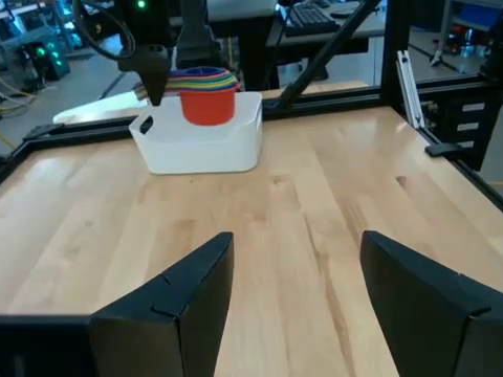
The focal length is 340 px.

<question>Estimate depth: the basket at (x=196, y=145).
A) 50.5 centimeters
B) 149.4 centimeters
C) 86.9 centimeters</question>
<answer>A) 50.5 centimeters</answer>
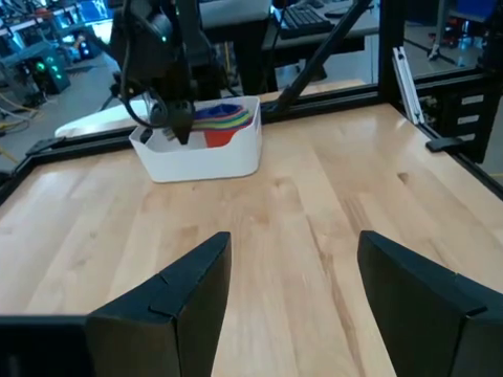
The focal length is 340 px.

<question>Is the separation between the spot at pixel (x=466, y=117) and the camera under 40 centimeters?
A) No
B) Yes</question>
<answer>A) No</answer>
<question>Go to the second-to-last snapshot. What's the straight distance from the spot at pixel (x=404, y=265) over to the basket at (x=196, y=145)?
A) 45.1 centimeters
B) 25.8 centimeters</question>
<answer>A) 45.1 centimeters</answer>
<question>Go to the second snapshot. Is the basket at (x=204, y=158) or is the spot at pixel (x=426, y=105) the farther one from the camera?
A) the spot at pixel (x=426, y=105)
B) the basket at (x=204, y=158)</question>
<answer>A) the spot at pixel (x=426, y=105)</answer>
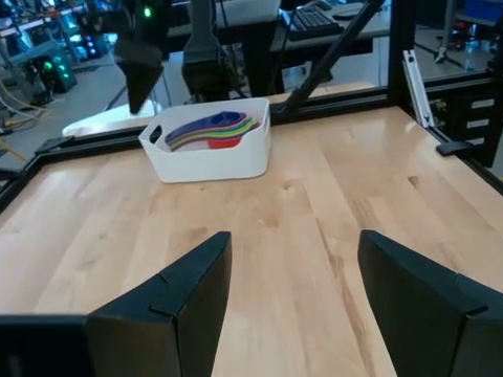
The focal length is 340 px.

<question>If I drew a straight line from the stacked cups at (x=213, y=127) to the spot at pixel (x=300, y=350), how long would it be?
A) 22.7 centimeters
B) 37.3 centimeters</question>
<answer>B) 37.3 centimeters</answer>
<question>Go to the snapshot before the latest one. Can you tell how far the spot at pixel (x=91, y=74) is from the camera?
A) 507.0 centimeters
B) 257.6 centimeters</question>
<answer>A) 507.0 centimeters</answer>
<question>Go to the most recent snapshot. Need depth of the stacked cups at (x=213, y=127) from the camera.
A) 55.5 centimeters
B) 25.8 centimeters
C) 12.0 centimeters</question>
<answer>A) 55.5 centimeters</answer>
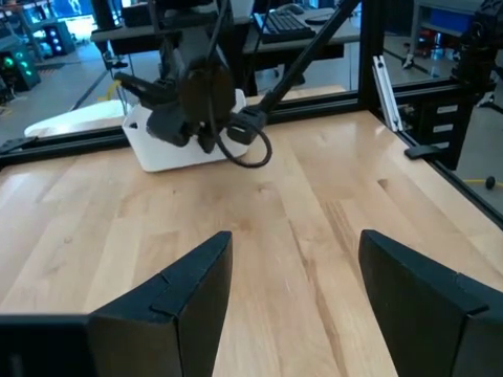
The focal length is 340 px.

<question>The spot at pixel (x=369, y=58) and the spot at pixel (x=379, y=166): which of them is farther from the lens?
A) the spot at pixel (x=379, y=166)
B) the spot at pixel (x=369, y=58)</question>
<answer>B) the spot at pixel (x=369, y=58)</answer>
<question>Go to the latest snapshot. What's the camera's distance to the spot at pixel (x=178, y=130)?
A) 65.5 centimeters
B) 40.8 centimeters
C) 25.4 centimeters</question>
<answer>B) 40.8 centimeters</answer>
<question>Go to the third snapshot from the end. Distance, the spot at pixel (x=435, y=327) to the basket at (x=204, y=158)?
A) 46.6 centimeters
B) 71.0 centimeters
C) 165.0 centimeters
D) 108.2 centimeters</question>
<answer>A) 46.6 centimeters</answer>
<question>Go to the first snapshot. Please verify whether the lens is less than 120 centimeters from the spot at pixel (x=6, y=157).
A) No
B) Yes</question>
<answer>B) Yes</answer>
